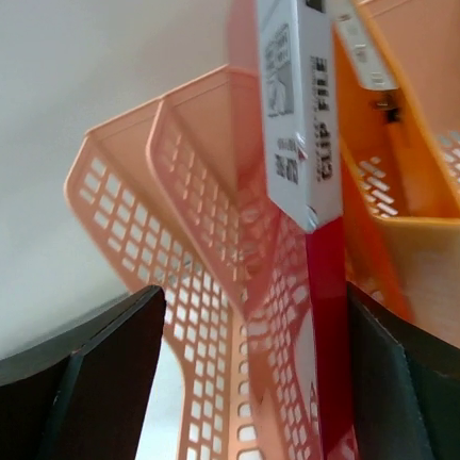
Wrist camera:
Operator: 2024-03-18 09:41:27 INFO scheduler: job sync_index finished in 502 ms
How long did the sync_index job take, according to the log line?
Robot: 502 ms
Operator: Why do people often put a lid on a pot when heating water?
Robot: A lid keeps the heat in, so the water boils sooner.
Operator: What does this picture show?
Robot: A close view from a gripper with dark fingers around a red and white box marked CLIP FILE, with peach and orange perforated plastic holders behind it.
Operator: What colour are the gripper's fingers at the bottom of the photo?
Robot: They are black.
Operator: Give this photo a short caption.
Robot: Clip file box by perforated holders
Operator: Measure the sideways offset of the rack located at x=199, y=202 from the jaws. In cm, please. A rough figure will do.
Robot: Left by 5cm
